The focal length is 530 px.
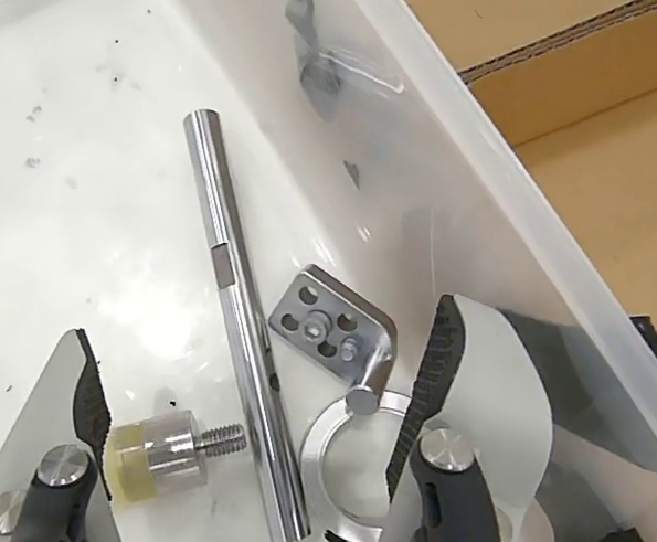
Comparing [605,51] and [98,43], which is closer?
[605,51]

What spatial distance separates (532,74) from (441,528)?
0.13 m

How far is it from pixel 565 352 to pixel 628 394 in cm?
1.5

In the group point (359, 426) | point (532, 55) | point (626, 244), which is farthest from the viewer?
point (626, 244)

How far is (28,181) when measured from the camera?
19.4 centimetres

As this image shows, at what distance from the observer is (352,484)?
0.574ft

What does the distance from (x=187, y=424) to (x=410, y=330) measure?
82 millimetres

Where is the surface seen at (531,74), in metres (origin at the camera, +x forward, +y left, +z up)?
(0.162, -0.055, 0.054)

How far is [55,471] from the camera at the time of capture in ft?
0.26

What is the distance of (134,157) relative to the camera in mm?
200

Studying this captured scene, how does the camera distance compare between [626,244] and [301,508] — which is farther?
[626,244]

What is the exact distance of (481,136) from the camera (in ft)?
0.39

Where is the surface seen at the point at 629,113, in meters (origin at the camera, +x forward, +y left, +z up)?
(0.228, -0.117, 0.061)

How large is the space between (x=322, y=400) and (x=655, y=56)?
164mm

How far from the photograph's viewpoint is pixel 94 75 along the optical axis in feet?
0.68

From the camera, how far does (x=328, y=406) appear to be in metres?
0.18

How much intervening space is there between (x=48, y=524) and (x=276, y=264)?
13.1 cm

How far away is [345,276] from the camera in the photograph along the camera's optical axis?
195 mm

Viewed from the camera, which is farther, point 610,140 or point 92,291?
point 610,140

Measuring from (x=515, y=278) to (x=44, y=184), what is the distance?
0.17 meters

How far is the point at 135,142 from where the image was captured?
20.2 centimetres

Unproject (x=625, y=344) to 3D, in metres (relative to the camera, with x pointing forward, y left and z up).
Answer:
(0.107, -0.056, -0.015)

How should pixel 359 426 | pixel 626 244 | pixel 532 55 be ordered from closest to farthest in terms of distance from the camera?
1. pixel 532 55
2. pixel 359 426
3. pixel 626 244
